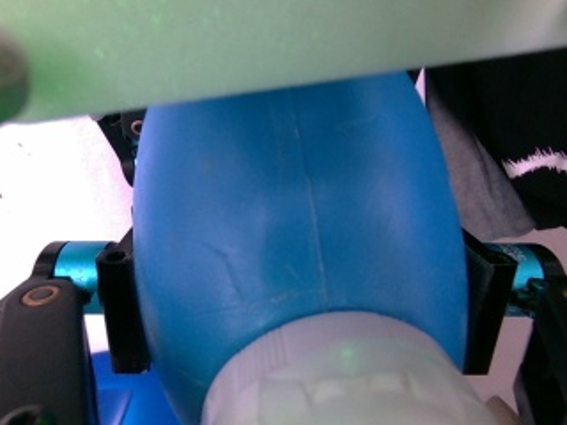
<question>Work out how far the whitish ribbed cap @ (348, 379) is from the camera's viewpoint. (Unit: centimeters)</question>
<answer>5.3</answer>
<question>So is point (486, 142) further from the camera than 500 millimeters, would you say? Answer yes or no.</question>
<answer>no</answer>
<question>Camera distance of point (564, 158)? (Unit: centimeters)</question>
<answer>34.7</answer>
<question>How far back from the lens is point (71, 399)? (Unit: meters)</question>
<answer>0.050</answer>
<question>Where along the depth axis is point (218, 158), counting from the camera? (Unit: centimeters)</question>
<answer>6.7</answer>
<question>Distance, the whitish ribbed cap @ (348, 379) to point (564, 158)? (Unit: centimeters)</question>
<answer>38.0</answer>
